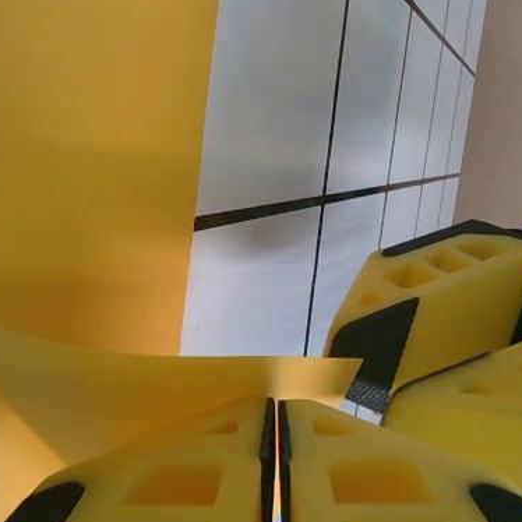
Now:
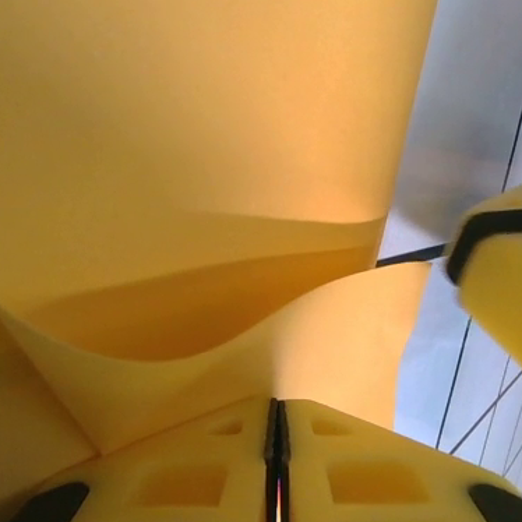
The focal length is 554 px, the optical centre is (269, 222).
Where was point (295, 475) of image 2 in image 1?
on the gripper
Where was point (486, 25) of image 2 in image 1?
[279, 13]
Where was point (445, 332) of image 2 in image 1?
[290, 288]
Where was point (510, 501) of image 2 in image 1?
on the gripper
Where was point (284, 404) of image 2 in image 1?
on the gripper
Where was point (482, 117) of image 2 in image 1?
[291, 94]
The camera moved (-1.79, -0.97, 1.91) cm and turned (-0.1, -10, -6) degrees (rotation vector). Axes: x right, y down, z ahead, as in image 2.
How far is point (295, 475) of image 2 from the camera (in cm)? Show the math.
Same point in image 1: it moves with the camera, so can't triangulate
Estimated depth ≈ 6.7 cm
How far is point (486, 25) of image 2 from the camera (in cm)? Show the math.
Same point in image 1: (279, 13)
Lens distortion: small
With the camera's turn undone = (279, 13) rotated by (0.1, 10, 6) degrees = (399, 15)
Parallax in x = 399 − 486 = -87 px
Pixels from centre = 399 − 269 = 130 px
Depth = (focal length × move right − pixels from centre × move ahead) / parallax = (554 × (-1.79) − 130 × 1.91) / (-87) = (-991.66 − 248.3) / (-87) = -1239.96 / (-87) = 14.3 cm
